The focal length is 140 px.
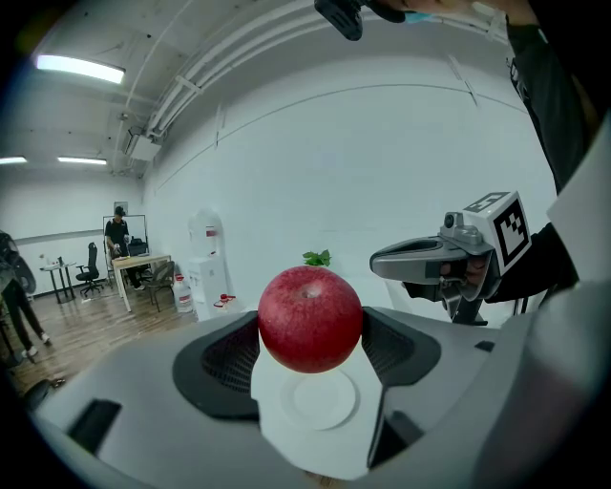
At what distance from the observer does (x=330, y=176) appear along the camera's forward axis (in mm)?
938

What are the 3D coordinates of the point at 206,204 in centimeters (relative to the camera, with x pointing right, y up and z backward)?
(-118.8, 44.4, -147.4)

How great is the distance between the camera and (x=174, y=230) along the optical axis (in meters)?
1.904

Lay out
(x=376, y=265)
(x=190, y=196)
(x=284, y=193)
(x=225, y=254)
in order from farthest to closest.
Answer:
1. (x=190, y=196)
2. (x=225, y=254)
3. (x=284, y=193)
4. (x=376, y=265)

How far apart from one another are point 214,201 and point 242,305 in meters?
1.173

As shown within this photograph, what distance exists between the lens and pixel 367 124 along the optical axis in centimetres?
80.3

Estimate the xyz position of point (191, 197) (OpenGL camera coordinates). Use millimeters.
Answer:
(-1580, 618, -1608)

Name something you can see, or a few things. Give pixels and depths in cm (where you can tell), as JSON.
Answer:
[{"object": "apple", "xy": [310, 319], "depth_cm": 6.5}, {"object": "plate", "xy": [322, 401]}]

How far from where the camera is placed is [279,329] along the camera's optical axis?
65mm

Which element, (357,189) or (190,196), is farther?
(190,196)

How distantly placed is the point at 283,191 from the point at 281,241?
15.50 inches

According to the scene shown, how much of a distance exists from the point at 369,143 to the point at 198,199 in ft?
6.450

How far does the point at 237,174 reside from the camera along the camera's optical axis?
1255mm

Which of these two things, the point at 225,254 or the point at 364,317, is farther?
the point at 225,254

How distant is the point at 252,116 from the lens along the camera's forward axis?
1.147m

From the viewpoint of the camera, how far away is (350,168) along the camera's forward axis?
0.884m

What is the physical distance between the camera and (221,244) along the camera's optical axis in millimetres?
1413

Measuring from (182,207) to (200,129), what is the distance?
1.203 metres
